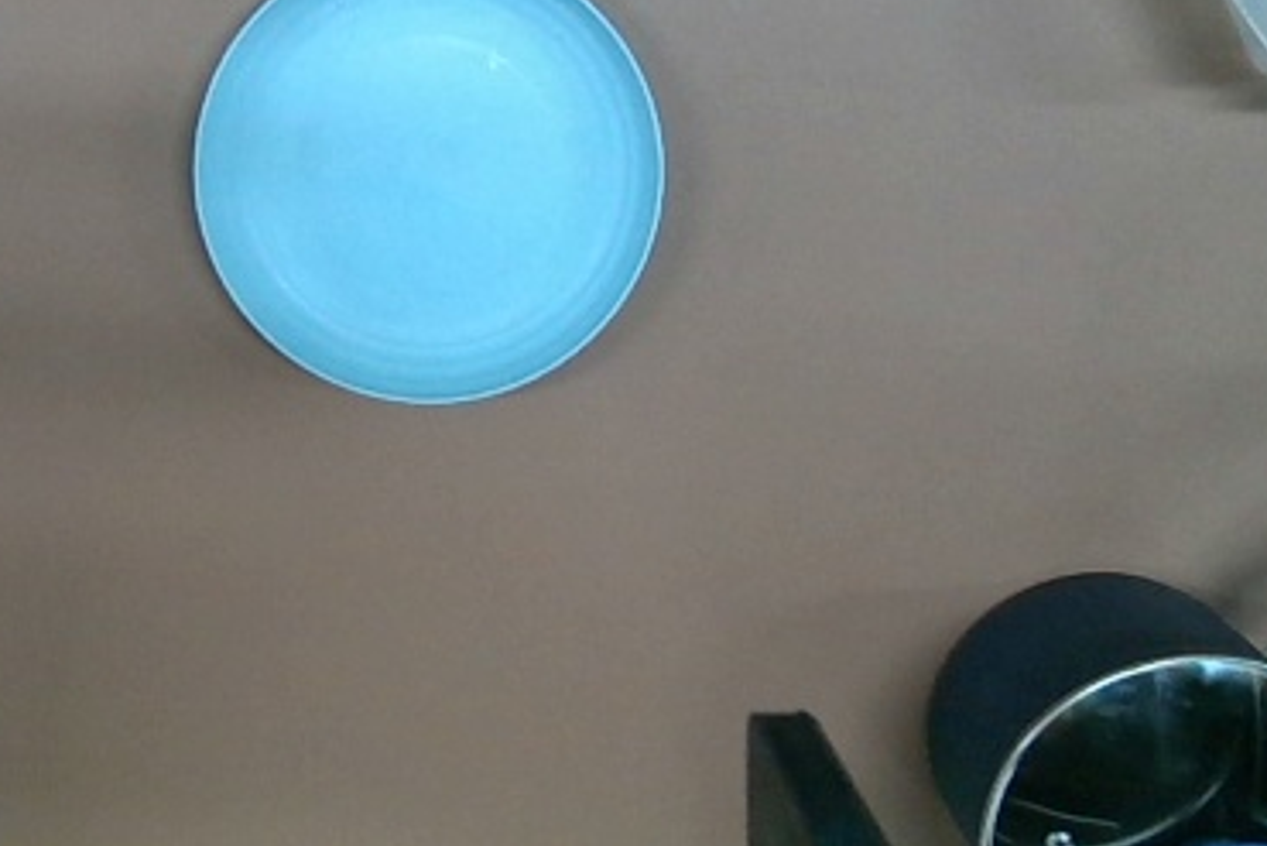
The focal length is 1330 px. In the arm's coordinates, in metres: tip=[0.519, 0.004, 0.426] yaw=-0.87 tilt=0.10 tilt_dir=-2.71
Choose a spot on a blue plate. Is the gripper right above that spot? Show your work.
Blue plate: pixel (429, 135)
Where the gripper would land: (441, 184)
Error right in the picture: about -0.005 m
Error up in the picture: about 0.022 m
Picture right, in the arm's axes = (cos(yaw), sin(yaw)) = (cos(-0.87), sin(-0.87)) = (0.645, -0.764)
Picture up, in the arm's axes = (-sin(yaw), cos(yaw)) = (0.764, 0.645)
Move = error right * picture right + error up * picture up = -0.005 * (0.645, -0.764) + 0.022 * (0.764, 0.645) = (0.014, 0.018) m
Target = tip + move = (0.519, 0.004) + (0.014, 0.018) = (0.533, 0.022) m
Length of the move = sqrt(0.014^2 + 0.018^2) = 0.023 m
Lined up (within 0.02 m)? 0.023 >= 0.02, so no
